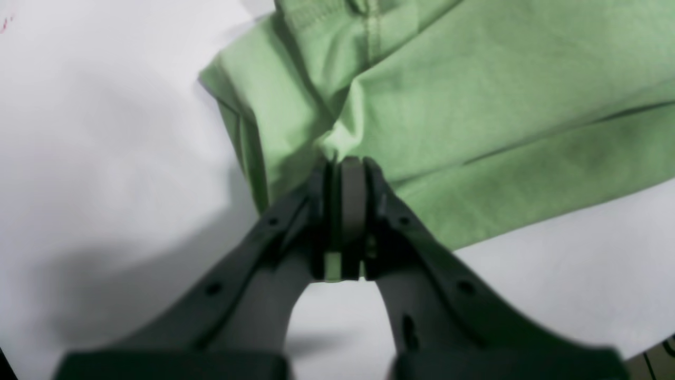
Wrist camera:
Input: In this image, which is closer: pixel (289, 49) or pixel (200, 55)? Use a full sentence.
Output: From the camera's viewpoint, the closer of pixel (289, 49) and pixel (200, 55) is pixel (289, 49).
Input: Is pixel (211, 45) less than 15 inches from the camera? Write 1 for yes and 0 for no.
Output: 1
Input: What distance is there between pixel (211, 45) and pixel (191, 80)? No need to be exact. Tell me briefly.
Output: Pixel (211, 45) and pixel (191, 80) are 1 inch apart.
Input: Along the viewing direction, how far away is pixel (191, 80)? No need to be exact. Tell me briefly.
Output: Looking through the camera, pixel (191, 80) is about 7 inches away.
